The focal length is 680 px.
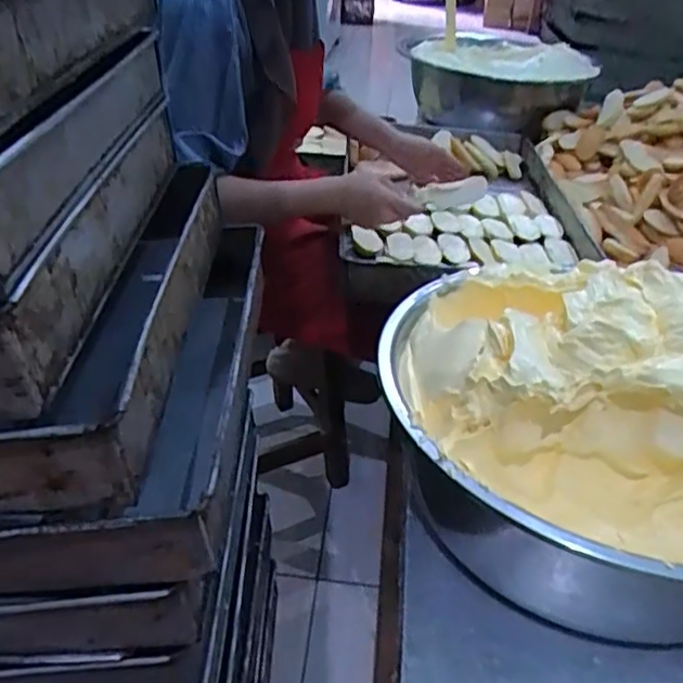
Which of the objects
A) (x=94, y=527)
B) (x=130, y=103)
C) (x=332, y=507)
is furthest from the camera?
(x=332, y=507)

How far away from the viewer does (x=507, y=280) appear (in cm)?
66.6

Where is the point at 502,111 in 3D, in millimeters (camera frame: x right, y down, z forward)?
(350, -501, 1480)

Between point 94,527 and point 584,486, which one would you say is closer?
point 94,527

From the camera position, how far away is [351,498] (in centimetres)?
141.6

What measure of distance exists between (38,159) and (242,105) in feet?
1.95

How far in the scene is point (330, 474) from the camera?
56.54 inches

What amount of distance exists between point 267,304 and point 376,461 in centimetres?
66.9

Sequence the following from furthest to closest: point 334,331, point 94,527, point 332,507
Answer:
point 332,507 → point 334,331 → point 94,527

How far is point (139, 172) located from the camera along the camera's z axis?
498 millimetres

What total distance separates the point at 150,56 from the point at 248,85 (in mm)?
330

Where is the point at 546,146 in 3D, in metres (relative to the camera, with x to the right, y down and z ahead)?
(0.407, -0.385, 1.347)

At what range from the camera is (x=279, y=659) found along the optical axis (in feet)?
3.82

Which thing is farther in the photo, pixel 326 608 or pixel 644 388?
pixel 326 608

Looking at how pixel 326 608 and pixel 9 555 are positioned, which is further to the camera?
pixel 326 608

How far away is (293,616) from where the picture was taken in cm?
121.2

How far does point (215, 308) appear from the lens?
0.64 m

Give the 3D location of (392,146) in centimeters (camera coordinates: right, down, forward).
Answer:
(9.1, -34.4, 120.1)

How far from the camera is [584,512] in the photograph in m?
0.49

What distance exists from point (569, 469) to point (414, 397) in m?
0.12

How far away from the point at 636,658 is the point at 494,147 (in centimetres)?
105.9

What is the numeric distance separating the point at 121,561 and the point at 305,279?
586 mm

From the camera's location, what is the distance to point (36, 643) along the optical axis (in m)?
0.41
